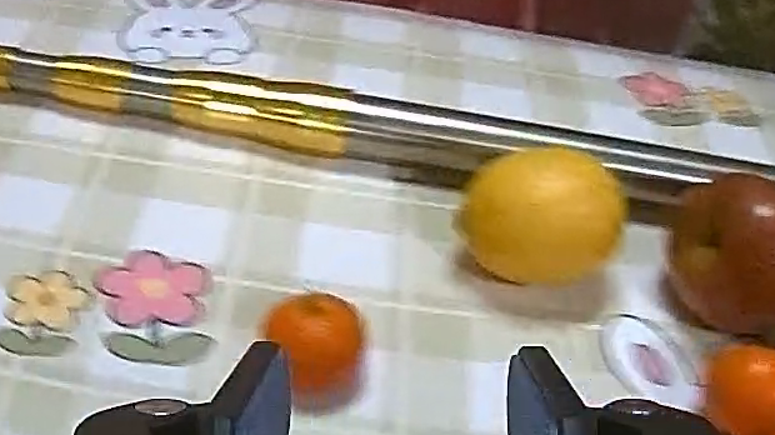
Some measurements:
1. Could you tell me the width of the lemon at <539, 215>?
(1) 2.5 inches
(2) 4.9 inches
(1)
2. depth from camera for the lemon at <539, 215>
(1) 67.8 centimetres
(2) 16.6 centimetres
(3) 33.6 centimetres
(3)
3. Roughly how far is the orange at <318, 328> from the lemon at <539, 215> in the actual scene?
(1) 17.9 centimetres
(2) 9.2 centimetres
(2)
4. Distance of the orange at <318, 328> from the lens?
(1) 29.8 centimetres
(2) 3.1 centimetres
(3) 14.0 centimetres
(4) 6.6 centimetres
(1)
